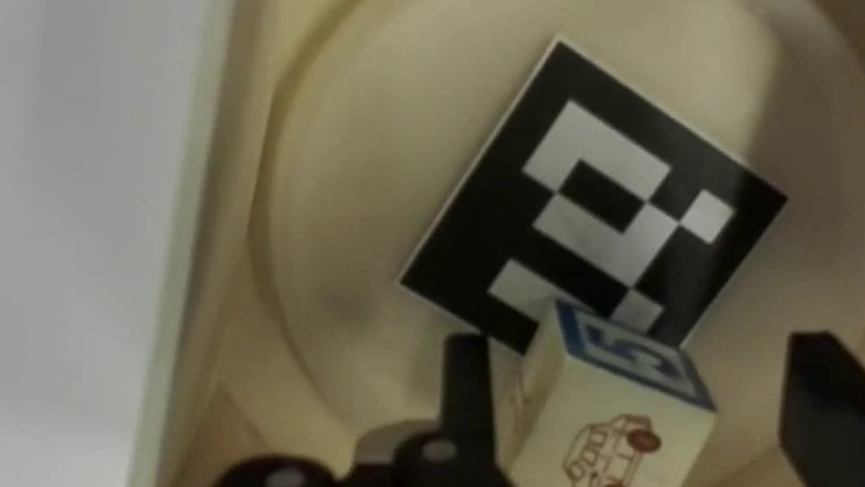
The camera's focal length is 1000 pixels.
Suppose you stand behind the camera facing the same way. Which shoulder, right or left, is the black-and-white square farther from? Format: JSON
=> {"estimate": "left"}
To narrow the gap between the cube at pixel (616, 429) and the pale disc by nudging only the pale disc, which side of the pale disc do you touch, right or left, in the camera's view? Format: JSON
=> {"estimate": "left"}
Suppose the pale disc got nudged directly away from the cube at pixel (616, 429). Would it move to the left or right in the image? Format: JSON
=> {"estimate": "left"}
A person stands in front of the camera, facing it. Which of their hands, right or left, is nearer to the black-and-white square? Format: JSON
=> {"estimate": "left"}
